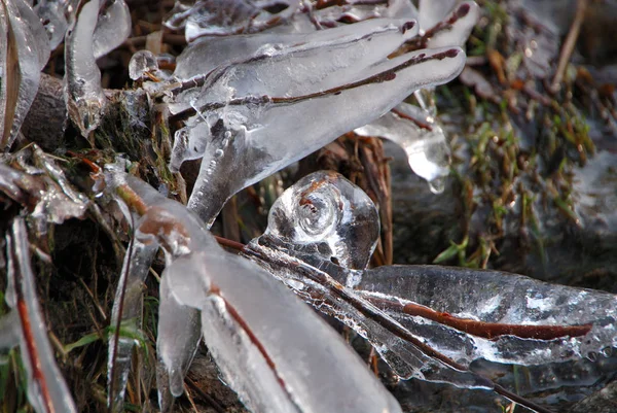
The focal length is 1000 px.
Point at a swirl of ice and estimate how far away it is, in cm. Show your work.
Position in the image: (327, 218)
Edge pixels: (276, 202), (376, 236)
Span in the image = sqrt((376 - 276)^2 + (236 - 202)^2) = 106 px
True span ≈ 4.3 cm
Distance from the camera = focal length * true span / span in the image = 1000 * 4.3 / 106 = 40.6 cm
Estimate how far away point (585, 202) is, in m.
0.53
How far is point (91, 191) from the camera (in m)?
0.35
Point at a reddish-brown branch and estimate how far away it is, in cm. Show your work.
Position in the image: (480, 324)
Edge pixels: (367, 298), (583, 335)
Span in the image = sqrt((583 - 367)^2 + (335 - 298)^2) = 219 px
True span ≈ 7.9 cm
Distance from the camera = focal length * true span / span in the image = 1000 * 7.9 / 219 = 36.1 cm
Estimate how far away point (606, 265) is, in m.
0.50
